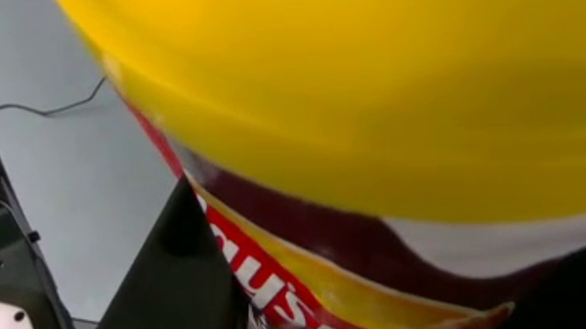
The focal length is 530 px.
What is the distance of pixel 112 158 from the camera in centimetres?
136.1

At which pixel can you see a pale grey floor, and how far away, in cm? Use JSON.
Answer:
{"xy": [34, 37], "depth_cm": 155.0}

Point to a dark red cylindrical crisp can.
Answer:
(325,255)

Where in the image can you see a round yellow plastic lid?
[439, 5]

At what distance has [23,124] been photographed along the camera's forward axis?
4.756 feet

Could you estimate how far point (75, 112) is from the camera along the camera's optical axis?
4.715 feet

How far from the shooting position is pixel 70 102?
1436 millimetres

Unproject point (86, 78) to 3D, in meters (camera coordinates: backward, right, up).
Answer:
(-1.461, -0.572, 0.240)

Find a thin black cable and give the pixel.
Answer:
(34, 105)

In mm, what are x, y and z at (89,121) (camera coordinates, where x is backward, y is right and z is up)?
(-1417, -542, 115)

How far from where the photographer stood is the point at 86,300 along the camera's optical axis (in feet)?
4.021

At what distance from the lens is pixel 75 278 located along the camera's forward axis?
1250 millimetres

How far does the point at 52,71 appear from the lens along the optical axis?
4.882 feet

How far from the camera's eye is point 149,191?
4.292 feet
